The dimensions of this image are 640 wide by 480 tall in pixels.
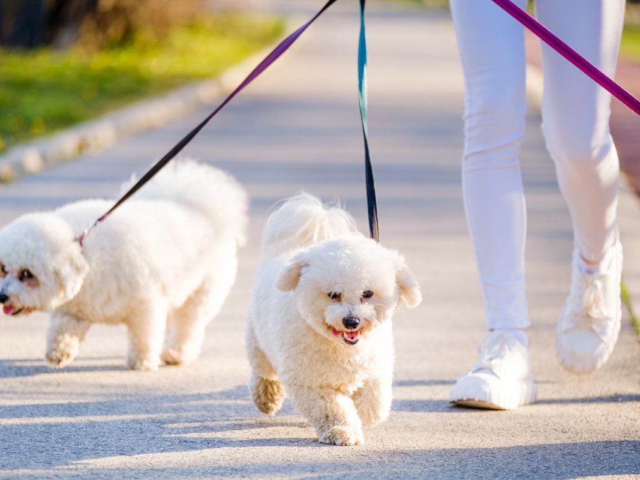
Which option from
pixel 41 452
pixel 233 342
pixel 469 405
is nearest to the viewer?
pixel 41 452

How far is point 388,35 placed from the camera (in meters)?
62.9

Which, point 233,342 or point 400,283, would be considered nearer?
point 400,283

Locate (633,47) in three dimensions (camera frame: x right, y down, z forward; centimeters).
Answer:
(888, -545, 6110)

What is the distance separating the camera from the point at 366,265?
19.7 feet

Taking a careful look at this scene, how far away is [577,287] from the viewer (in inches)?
314

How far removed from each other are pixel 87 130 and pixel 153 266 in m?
12.5

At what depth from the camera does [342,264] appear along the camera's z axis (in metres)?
6.01

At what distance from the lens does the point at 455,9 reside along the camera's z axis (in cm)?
740

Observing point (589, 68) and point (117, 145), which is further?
point (117, 145)

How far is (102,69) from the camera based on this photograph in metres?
31.1

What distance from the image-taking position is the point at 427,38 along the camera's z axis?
6105 cm

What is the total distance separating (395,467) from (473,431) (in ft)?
2.63

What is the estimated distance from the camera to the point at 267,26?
6050cm

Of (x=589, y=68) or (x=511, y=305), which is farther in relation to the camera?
(x=511, y=305)

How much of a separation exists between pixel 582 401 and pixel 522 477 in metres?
1.62

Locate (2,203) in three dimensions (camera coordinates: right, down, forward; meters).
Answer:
(-2.11, -0.24, 14.35)

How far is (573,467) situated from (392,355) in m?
0.79

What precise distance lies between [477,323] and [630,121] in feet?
63.1

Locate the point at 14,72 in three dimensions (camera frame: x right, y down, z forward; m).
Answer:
(-3.93, -2.15, 27.68)

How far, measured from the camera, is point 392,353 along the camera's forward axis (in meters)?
6.65

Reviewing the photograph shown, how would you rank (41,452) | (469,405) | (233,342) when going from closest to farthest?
(41,452) < (469,405) < (233,342)

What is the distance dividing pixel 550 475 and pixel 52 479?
1368mm
